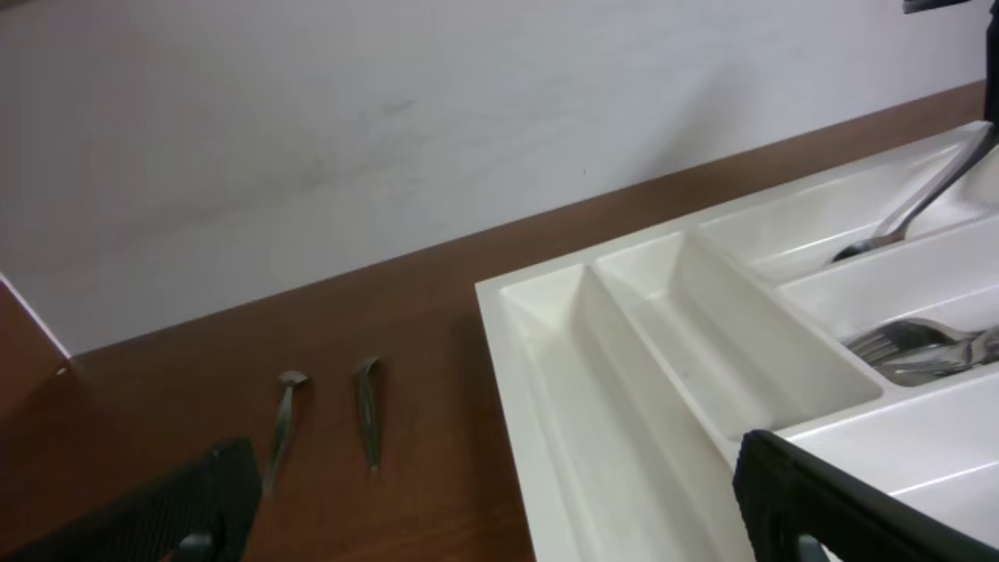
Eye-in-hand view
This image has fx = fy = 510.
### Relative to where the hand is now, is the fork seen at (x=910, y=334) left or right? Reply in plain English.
The answer is right.

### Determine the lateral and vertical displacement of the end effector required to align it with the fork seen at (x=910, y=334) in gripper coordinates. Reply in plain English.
Shift 242 mm to the right and 86 mm down.

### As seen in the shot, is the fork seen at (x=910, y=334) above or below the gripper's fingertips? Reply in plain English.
In the shot, the fork seen at (x=910, y=334) is above the gripper's fingertips.

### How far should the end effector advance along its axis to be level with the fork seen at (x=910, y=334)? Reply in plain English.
182 mm ahead.

